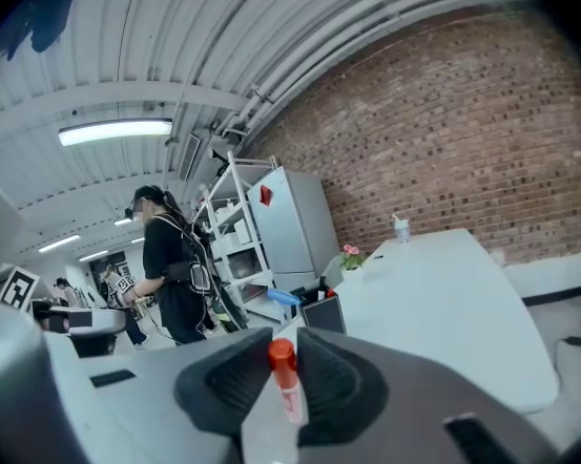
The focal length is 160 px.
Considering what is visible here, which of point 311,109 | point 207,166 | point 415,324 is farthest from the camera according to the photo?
point 207,166

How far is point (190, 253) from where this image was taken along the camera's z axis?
757 mm

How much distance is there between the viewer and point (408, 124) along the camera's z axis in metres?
1.009

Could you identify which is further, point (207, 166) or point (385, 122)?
point (207, 166)

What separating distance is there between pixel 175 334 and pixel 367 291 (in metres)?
0.953

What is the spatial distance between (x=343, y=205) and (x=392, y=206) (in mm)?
472

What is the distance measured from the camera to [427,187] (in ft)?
3.384

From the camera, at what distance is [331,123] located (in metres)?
1.446

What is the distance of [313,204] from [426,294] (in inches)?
44.14

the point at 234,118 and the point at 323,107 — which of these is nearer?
the point at 323,107

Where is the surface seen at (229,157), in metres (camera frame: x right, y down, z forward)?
(-0.627, -0.782, 1.534)

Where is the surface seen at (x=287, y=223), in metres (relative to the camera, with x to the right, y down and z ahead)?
(-0.025, -0.072, 1.274)

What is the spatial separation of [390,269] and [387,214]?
0.823 metres

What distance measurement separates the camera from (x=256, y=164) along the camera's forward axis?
180.5 centimetres

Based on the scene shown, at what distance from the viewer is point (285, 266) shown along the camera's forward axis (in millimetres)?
1396

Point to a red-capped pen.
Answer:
(287, 381)

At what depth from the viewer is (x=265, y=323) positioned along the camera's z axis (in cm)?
180.3

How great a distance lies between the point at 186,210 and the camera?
174.44 inches
